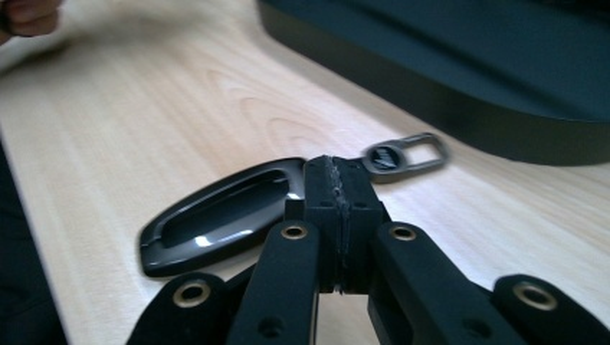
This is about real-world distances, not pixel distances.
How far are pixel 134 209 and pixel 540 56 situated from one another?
25.1 centimetres

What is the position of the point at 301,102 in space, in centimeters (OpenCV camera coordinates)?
(-0.2, -4.4, 19.6)

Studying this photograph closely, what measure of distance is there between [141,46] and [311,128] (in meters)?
0.183

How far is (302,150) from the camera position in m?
0.174

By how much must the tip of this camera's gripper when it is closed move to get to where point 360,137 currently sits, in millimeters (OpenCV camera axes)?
(22, -26, 61)

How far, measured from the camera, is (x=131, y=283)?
0.464 feet

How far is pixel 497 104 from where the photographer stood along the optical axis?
0.135m

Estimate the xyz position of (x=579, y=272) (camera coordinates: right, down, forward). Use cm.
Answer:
(10.6, 3.9, 12.0)

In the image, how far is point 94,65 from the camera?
10.11 inches

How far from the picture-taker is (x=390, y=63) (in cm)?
16.3

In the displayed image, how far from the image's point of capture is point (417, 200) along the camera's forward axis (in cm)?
14.7

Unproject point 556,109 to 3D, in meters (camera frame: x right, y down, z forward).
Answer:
(0.133, -0.033, 0.164)

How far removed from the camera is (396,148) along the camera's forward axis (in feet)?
0.513

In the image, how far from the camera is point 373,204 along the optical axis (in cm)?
7.9

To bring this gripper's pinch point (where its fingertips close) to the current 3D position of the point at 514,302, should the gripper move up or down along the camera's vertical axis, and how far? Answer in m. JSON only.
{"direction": "down", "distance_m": 0.016}

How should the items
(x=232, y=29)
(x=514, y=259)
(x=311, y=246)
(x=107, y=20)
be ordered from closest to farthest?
(x=311, y=246) < (x=514, y=259) < (x=232, y=29) < (x=107, y=20)

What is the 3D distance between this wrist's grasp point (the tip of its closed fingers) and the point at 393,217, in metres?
0.047

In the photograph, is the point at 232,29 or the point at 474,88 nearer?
the point at 474,88

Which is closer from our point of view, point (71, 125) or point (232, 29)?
point (71, 125)

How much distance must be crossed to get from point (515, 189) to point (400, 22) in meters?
0.148

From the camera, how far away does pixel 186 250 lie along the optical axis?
0.118 metres

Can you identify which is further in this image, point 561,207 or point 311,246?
point 561,207

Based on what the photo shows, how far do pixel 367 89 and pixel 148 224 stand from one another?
14.1 centimetres

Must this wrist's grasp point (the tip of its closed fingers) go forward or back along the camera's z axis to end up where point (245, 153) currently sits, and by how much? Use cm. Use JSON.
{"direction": "forward", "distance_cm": 6.6}

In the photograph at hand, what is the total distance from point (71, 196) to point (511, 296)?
20.9cm

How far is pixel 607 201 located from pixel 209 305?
0.168m

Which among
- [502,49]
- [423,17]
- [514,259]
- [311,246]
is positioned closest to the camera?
[311,246]
